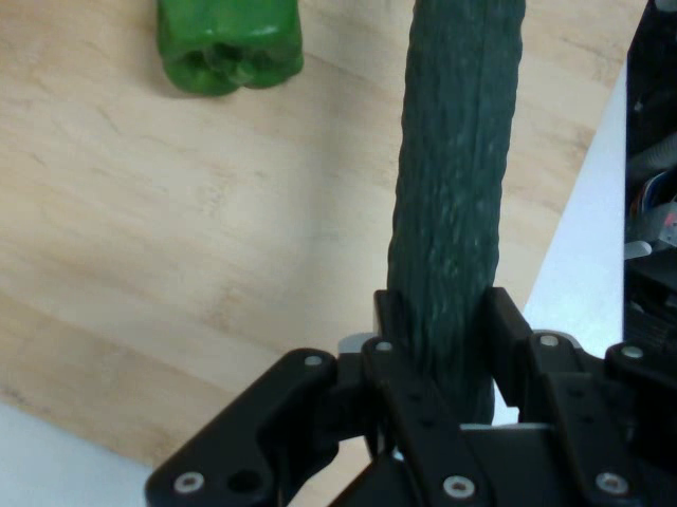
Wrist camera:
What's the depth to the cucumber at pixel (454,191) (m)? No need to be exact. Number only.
0.19
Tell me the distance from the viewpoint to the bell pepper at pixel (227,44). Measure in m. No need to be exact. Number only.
0.27
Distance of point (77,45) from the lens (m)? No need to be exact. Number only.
0.32
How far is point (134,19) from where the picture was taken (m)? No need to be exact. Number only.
0.33
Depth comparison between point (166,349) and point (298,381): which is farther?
point (166,349)
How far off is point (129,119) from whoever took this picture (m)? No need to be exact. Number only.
0.32
